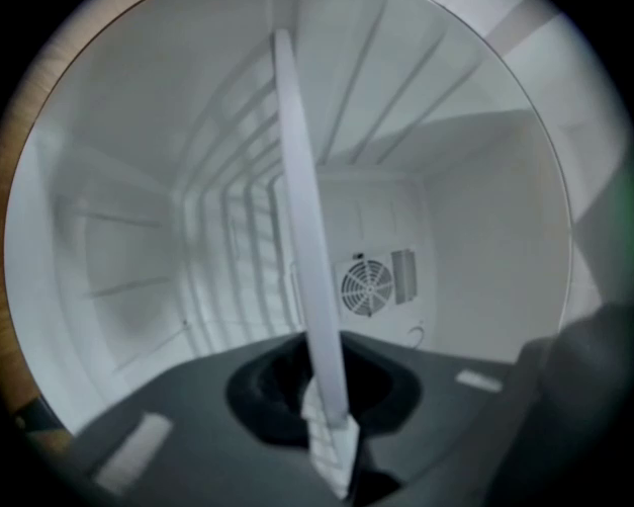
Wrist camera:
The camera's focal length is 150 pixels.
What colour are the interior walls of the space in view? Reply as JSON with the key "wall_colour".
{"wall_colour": "white"}
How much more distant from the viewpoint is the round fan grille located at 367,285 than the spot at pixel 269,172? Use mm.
35 millimeters
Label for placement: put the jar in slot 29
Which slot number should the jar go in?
Slot 29
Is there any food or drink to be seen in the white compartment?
No, there is no food or drink to be seen in it.
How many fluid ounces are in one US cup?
8 fluid ounces
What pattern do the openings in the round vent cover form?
Concentric rings of slots
